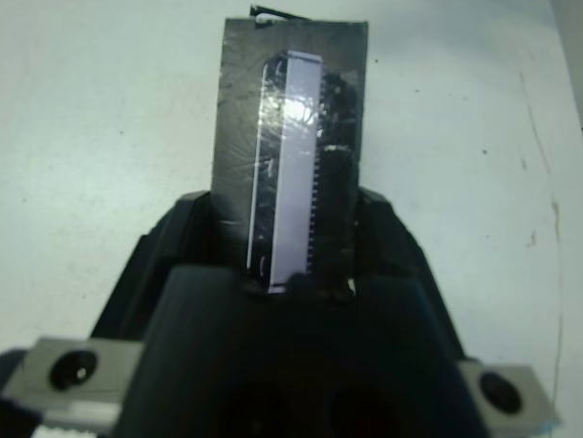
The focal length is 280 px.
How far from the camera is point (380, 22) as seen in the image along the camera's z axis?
17.6 centimetres

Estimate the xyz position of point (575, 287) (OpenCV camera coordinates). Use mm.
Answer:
(171, 41, 171)

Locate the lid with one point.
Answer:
(291,153)

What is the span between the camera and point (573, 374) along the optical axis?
156mm

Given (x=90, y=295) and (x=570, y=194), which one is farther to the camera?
(x=570, y=194)

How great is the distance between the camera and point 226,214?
9.7 cm

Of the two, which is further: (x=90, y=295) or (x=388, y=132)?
(x=388, y=132)

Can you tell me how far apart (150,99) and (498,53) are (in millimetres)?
231

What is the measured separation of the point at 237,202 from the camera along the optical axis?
0.317 feet

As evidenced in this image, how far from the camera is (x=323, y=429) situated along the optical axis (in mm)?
38

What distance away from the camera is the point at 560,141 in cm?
19.9

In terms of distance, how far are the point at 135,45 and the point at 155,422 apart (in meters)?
0.17

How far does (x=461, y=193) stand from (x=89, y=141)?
0.19 m

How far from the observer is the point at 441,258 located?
0.15 meters

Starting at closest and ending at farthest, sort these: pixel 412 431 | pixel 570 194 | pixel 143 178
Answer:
pixel 412 431 → pixel 143 178 → pixel 570 194

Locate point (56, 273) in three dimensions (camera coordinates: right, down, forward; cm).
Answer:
(-9.5, 2.2, 10.9)

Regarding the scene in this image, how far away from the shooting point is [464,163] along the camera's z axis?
0.17 m

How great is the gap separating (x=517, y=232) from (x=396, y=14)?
0.15 meters
